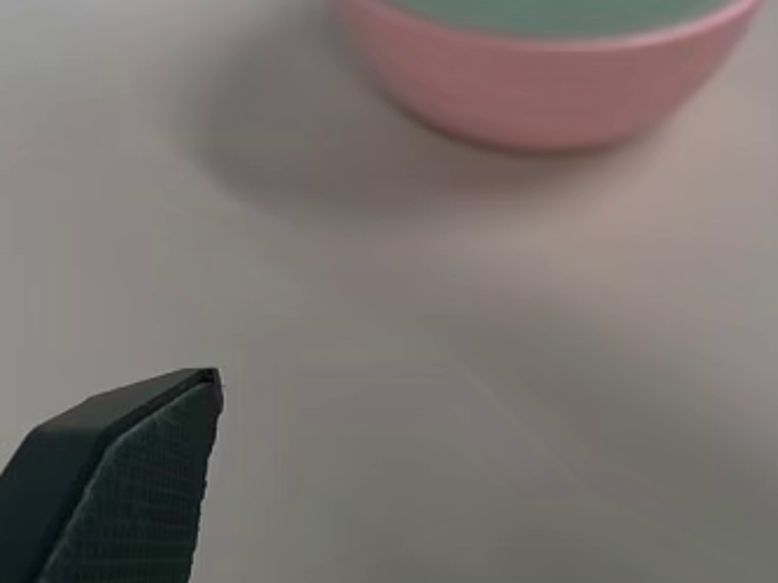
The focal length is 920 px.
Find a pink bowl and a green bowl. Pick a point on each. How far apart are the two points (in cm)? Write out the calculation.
Pink bowl: at (508, 92), depth ≈ 23.6 cm
Green bowl: at (539, 8), depth ≈ 21.1 cm
Offset in the image plane ≈ 1.4 cm
Depth offset = 23.6 - 21.1 = 2.5 cm
Straight-line distance = √(offset in the image plane² + depth offset²) = √(1.4² + 2.5²) = 2.9 cm
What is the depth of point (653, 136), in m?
0.258
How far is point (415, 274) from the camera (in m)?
0.227
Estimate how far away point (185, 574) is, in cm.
8.9
